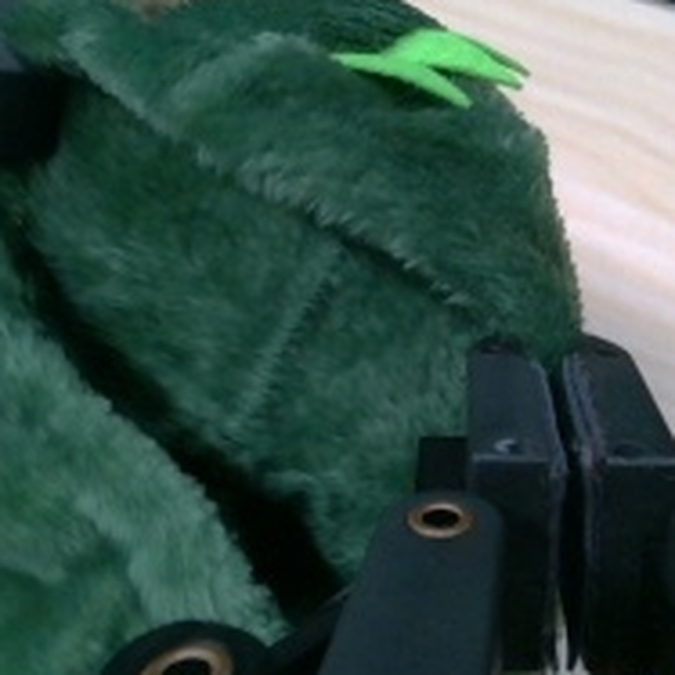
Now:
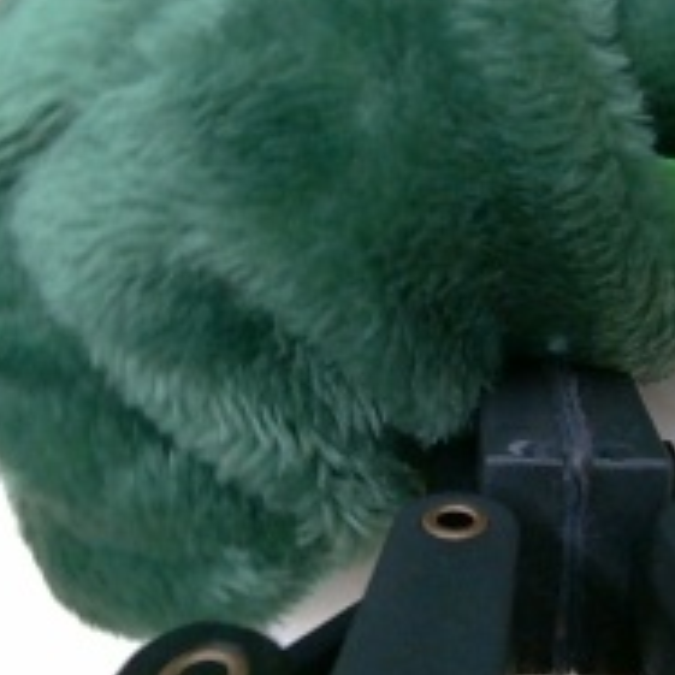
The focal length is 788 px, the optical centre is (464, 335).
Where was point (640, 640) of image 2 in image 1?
on the gripper
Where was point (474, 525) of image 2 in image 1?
on the gripper
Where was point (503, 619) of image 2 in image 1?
on the gripper
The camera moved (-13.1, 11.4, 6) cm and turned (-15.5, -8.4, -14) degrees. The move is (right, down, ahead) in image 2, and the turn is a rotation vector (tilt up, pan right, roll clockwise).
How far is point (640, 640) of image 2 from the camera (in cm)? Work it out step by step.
Match in image 1: it moves with the camera, so can't triangulate
Depth by eye ≈ 7.5 cm
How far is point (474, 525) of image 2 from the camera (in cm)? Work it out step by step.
Match in image 1: it moves with the camera, so can't triangulate
Depth by eye ≈ 6.9 cm
